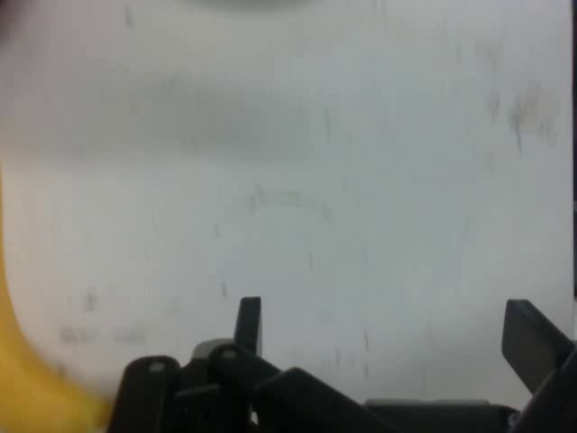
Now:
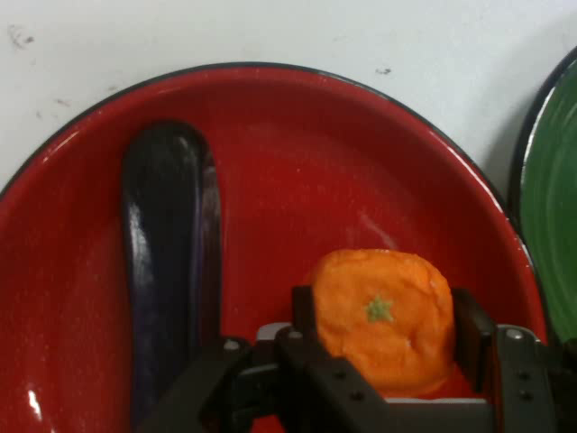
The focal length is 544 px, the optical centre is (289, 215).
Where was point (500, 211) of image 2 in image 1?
out of view
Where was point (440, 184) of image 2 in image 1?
out of view
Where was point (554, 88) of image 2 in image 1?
out of view
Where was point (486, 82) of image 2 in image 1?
out of view
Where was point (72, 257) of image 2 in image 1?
out of view
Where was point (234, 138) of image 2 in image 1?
out of view
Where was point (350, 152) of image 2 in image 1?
out of view
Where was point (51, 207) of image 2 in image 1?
out of view
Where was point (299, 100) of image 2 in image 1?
out of view
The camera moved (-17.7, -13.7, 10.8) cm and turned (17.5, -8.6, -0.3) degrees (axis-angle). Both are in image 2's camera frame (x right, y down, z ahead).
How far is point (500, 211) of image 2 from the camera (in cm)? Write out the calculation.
In image 1: out of view, so can't triangulate
Depth ≈ 22.6 cm
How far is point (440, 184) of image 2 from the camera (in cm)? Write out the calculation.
In image 1: out of view, so can't triangulate
Depth ≈ 23.9 cm
